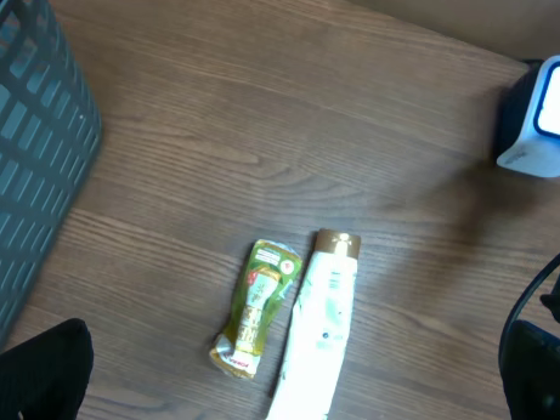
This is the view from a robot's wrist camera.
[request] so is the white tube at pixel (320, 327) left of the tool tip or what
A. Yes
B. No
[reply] B
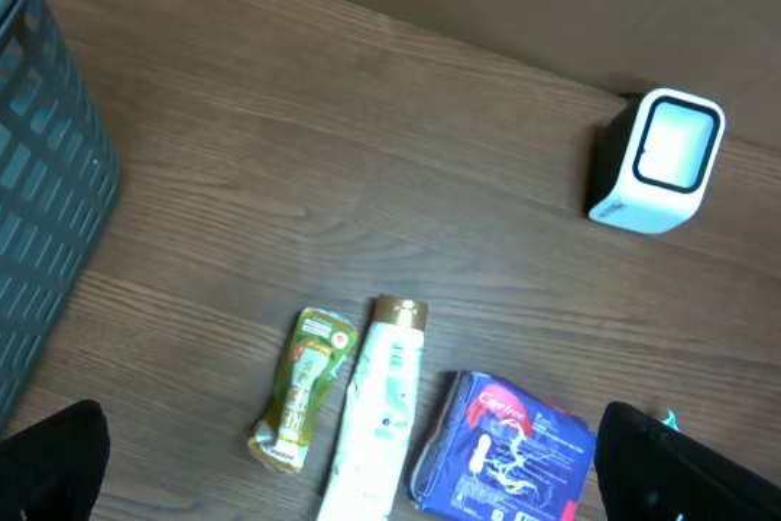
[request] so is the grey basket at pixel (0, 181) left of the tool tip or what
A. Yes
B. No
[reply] A
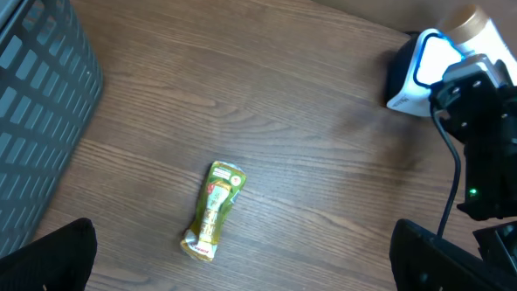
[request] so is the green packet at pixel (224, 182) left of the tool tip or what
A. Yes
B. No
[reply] A
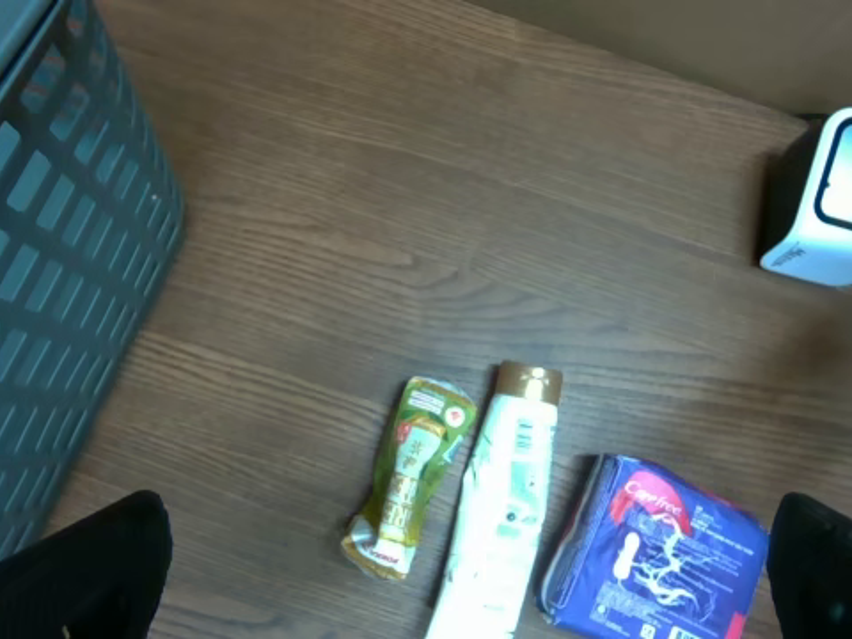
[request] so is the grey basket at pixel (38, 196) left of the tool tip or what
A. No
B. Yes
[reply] B
